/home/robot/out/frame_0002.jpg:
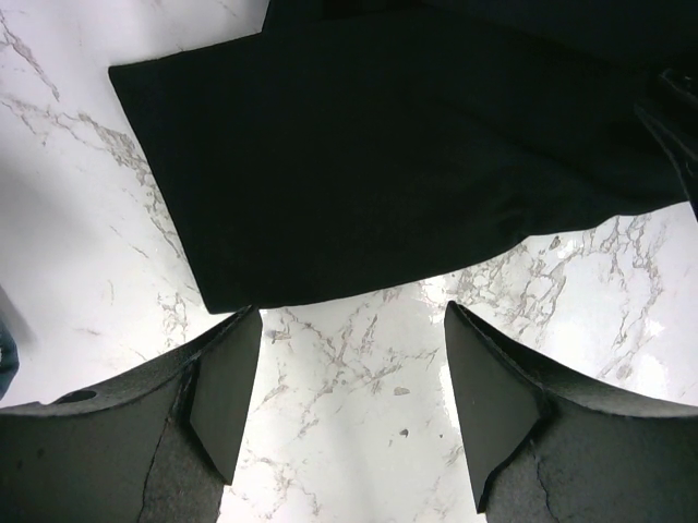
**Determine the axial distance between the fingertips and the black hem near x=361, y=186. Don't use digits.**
Seventy-eight millimetres.

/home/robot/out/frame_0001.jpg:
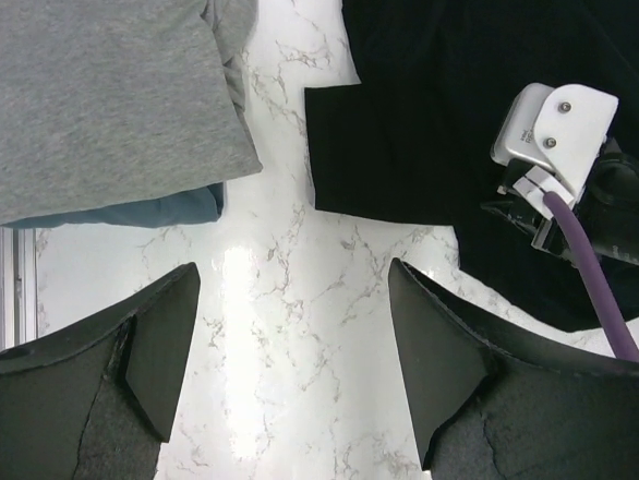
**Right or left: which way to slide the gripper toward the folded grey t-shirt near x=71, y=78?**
Left.

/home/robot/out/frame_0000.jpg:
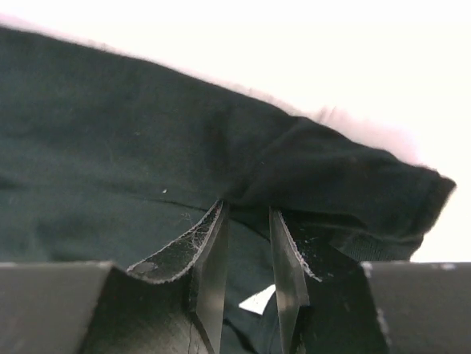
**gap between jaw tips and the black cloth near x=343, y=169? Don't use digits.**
Forty-eight millimetres.

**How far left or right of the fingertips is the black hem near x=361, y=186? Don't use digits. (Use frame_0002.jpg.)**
Five millimetres to the right.

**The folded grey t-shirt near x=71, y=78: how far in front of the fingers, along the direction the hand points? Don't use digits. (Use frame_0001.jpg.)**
One hundred seventy-five millimetres.

